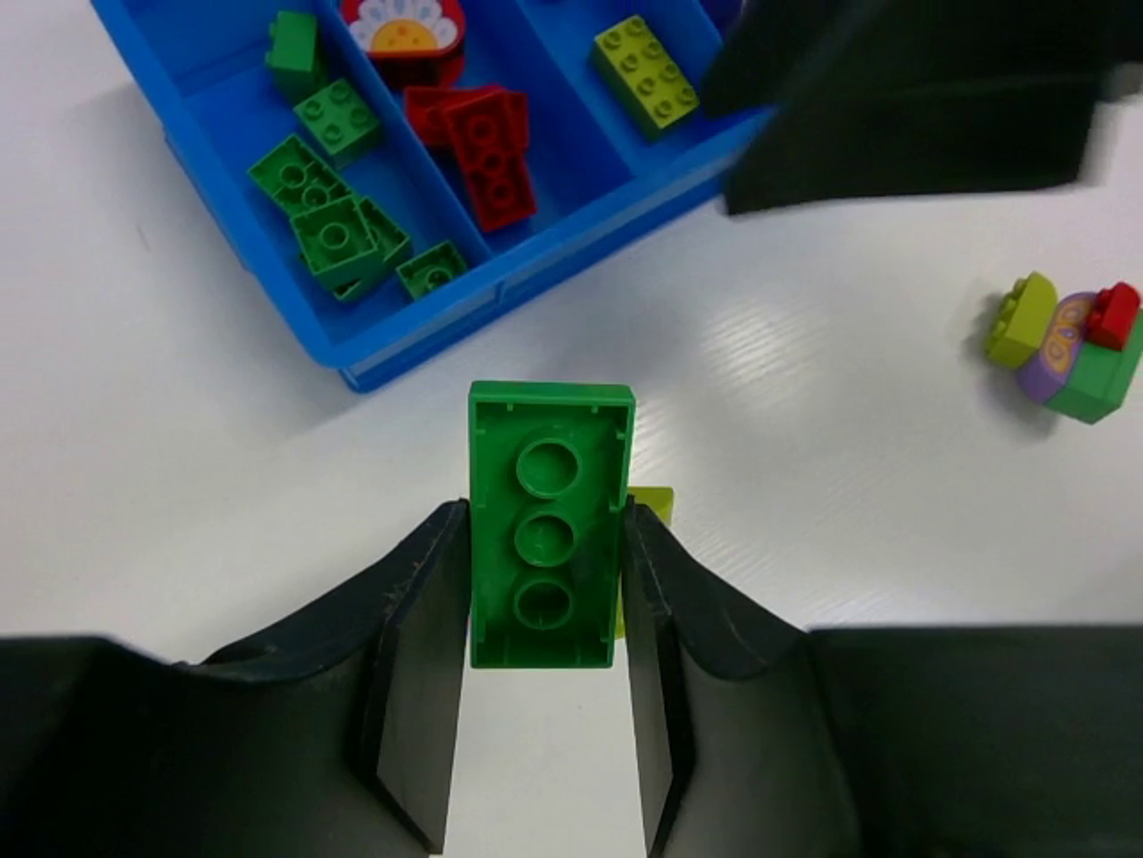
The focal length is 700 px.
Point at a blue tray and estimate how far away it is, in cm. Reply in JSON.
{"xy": [354, 340], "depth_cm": 28.4}
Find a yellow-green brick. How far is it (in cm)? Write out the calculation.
Pixel: (1022, 322)
Edges: (1002, 366), (1044, 275)
Size in pixels = sqrt((1044 - 1002)^2 + (366 - 275)^2) = 100 px
Physical size: about 5.7 cm
Depth = focal length * physical size / size in pixels = 700 * 5.7 / 100 = 39.9 cm
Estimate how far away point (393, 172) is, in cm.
37.3
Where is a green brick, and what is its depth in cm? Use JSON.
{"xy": [549, 445], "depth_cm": 13.7}
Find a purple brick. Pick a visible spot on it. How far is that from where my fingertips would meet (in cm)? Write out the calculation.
Where the fingertips would meet: pixel (546, 517), depth: about 14.9 cm
Purple brick: pixel (1042, 376), depth: about 39.7 cm
Ahead = object depth - fingertip depth = 39.7 - 14.9 = 24.8 cm
Right of the fingertips: about 27.2 cm
Down from the fingertips: about -4.9 cm
Total distance = sqrt(ahead^2 + right^2 + down^2) = sqrt(24.8^2 + 27.2^2 + (-4.9)^2) = 37.1 cm
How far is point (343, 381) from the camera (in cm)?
35.9
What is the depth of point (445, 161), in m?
0.377
